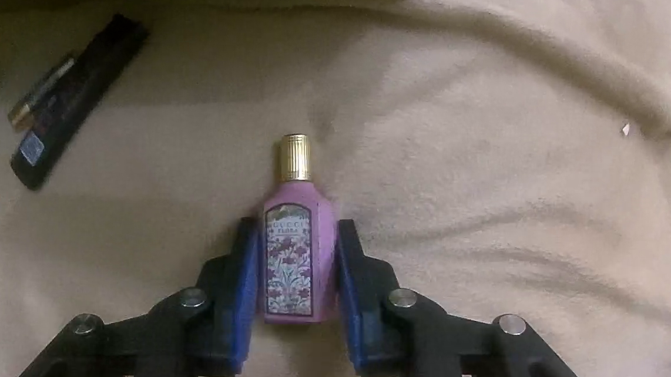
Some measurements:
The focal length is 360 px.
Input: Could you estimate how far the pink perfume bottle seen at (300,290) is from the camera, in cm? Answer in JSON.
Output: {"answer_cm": 9.8}
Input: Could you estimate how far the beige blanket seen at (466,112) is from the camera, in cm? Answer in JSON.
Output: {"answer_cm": 12.7}
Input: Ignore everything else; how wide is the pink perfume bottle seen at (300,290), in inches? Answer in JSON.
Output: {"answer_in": 0.9}
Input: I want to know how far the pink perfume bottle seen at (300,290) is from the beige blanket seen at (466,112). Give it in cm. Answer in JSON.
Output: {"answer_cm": 8.8}
